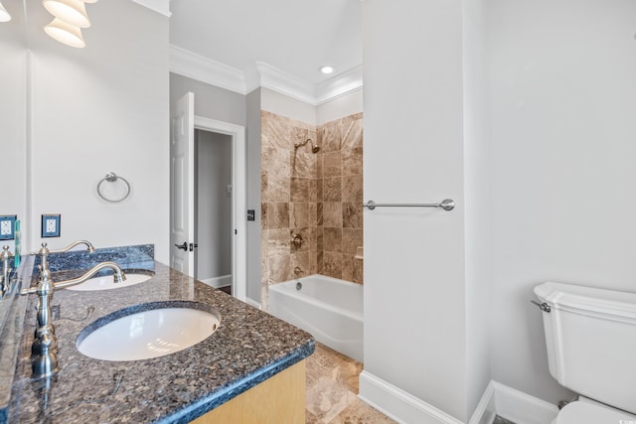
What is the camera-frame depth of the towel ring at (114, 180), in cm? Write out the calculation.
Edge pixels: (95, 187), (131, 187)
True size parallel to the image plane ≈ 21.6 cm
Apparent size = 131 − 95 = 36 px
Focal length ≈ 280 px
Depth = focal length × true size / apparent size = 280 × 21.6 / 36 = 168.0 cm
